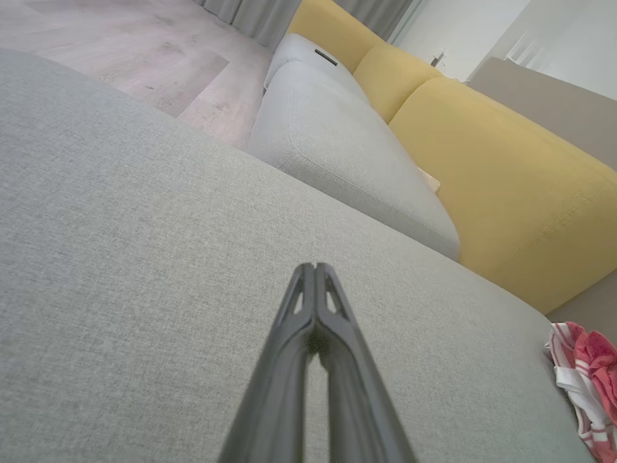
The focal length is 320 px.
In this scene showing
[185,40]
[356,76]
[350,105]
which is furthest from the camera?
[356,76]

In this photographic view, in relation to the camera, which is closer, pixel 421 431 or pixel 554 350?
pixel 421 431

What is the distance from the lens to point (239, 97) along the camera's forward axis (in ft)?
5.690

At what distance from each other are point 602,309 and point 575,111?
0.732m

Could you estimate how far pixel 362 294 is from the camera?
0.299 m

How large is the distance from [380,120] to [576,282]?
90.6 cm

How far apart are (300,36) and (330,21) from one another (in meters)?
0.352

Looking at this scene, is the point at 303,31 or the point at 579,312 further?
the point at 303,31

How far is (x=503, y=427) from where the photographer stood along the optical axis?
0.269m

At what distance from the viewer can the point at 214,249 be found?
241 mm

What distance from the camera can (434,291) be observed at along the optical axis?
386 millimetres

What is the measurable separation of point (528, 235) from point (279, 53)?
1790mm

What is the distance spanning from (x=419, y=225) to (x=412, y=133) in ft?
2.648

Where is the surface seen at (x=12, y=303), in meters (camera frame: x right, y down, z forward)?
(-0.145, 0.035, 0.148)

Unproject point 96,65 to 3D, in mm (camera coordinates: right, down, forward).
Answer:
(-766, -598, 1136)

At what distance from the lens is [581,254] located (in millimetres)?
731

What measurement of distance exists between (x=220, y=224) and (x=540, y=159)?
0.872 m

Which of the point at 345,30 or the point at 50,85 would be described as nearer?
the point at 50,85

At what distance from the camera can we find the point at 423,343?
0.293 m

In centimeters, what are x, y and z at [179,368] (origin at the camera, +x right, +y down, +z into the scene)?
(-7.0, 7.5, 16.8)

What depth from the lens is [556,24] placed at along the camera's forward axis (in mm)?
1604

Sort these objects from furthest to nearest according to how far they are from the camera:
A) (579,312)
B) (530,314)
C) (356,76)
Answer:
(356,76), (579,312), (530,314)

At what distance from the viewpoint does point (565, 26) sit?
1.608m
